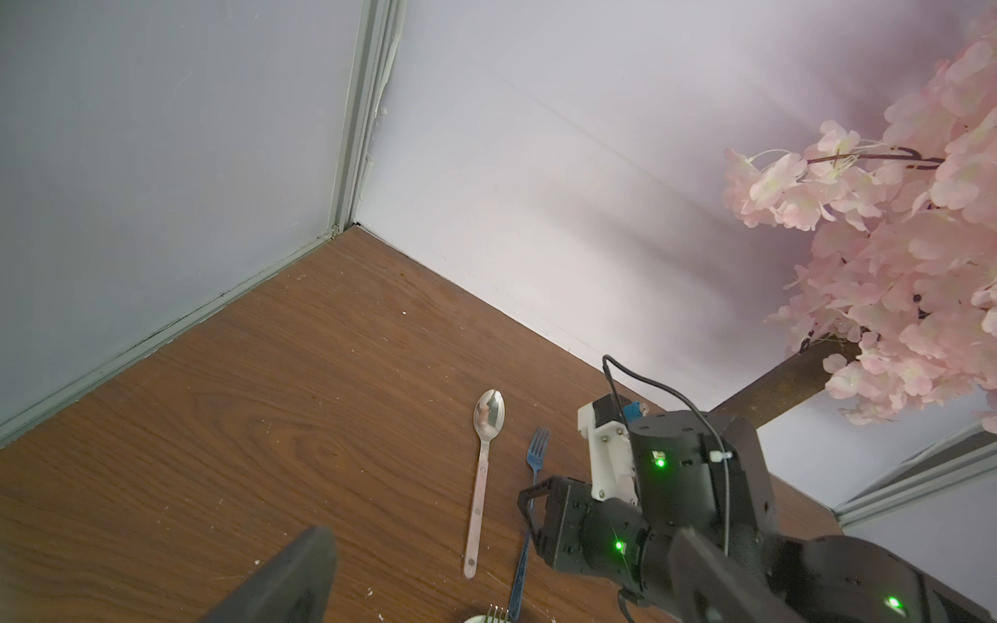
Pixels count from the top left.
The distance from the fingertips to the blue fork located at column 538, row 446 is 16.3 inches.
Measured left/right from the fingertips, the silver spoon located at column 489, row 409 sits 0.5 inches to the left.
Looking down the gripper's axis, the fingertips are behind the silver spoon by 12.2 inches.
